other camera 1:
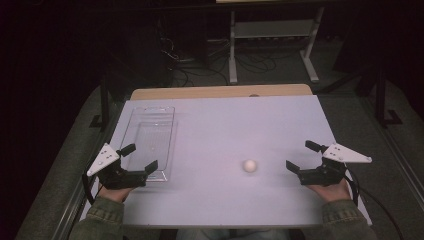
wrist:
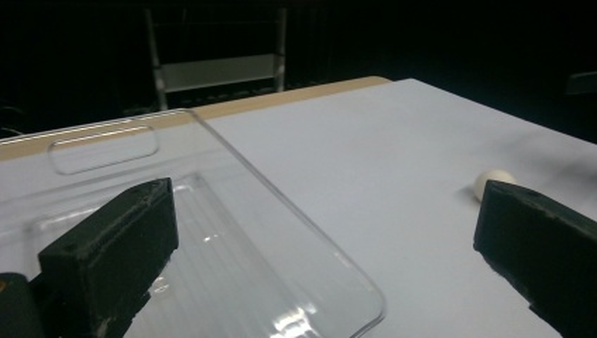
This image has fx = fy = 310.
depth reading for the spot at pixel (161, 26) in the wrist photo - 60.8 inches
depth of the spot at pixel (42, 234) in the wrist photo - 10.2 inches
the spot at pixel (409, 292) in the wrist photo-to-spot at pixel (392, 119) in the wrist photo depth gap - 10.8 inches
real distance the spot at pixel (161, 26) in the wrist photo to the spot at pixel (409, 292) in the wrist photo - 68.2 inches
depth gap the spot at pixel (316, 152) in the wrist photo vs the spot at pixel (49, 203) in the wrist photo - 4.7 inches
